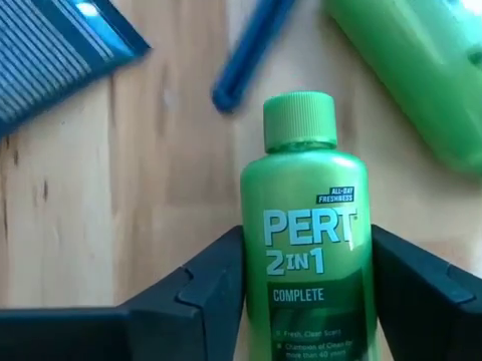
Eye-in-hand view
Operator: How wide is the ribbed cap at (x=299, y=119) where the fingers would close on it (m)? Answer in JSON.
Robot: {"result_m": 0.014}
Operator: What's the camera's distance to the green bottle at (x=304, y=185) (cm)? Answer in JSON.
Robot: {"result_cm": 8.2}
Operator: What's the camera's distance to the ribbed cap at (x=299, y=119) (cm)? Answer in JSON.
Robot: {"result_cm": 9.0}
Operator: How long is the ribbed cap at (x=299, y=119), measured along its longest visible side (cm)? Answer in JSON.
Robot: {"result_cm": 2.0}
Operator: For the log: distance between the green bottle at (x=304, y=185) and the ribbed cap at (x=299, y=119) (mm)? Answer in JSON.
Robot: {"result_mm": 19}
